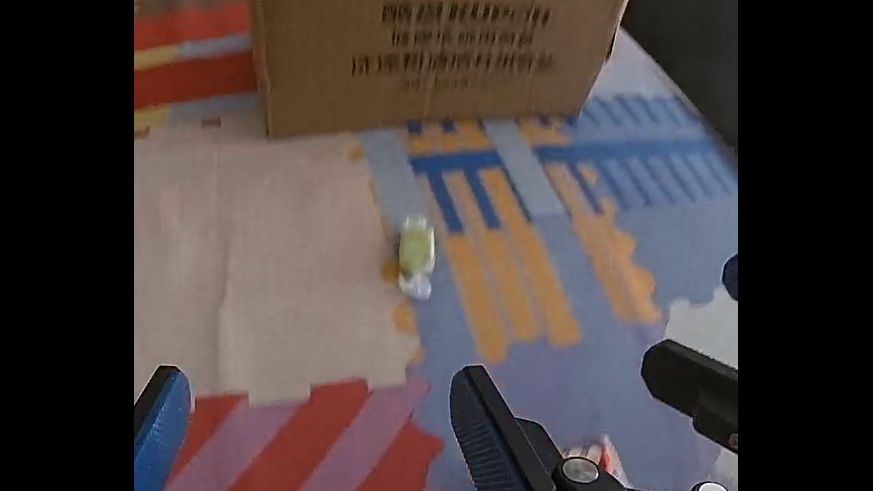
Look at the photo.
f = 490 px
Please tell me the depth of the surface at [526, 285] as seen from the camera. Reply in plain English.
The depth of the surface at [526, 285] is 0.262m.
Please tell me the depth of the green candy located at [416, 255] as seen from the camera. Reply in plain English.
Along the camera's viewing axis, the green candy located at [416, 255] is 0.247m out.
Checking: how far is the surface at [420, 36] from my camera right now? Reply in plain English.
Relative to the camera, the surface at [420, 36] sits at a depth of 0.259m.
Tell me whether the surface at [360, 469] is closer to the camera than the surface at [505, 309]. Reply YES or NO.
YES.
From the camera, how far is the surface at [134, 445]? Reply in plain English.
In this image, the depth of the surface at [134, 445] is roughly 0.072m.
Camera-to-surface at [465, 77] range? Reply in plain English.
The z-distance from the camera to the surface at [465, 77] is 0.295m.
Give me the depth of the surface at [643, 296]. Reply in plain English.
The surface at [643, 296] has a depth from the camera of 0.272m.
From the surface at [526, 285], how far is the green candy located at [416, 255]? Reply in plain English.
The 3D distance between the surface at [526, 285] and the green candy located at [416, 255] comes to 0.063m.
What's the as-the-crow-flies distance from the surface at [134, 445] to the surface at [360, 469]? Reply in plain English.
The Euclidean distance from the surface at [134, 445] to the surface at [360, 469] measures 0.133m.
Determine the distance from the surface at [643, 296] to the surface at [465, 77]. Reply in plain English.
The distance of the surface at [643, 296] from the surface at [465, 77] is about 0.168m.
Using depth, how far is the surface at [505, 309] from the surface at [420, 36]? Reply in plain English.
The surface at [505, 309] and the surface at [420, 36] sit about 0.154m from each other.
